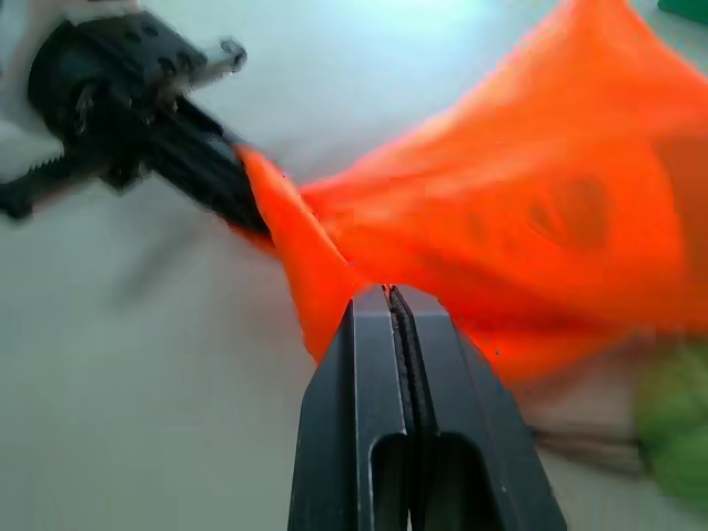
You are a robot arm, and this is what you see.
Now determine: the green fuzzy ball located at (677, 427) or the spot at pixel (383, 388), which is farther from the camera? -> The green fuzzy ball located at (677, 427)
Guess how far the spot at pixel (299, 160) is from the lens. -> Roughly 223 mm
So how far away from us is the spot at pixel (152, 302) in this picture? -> Roughly 172 mm
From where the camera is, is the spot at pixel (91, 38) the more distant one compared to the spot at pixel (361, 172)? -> No
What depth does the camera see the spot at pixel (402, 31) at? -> Roughly 329 mm
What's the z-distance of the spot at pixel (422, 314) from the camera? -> Roughly 77 mm
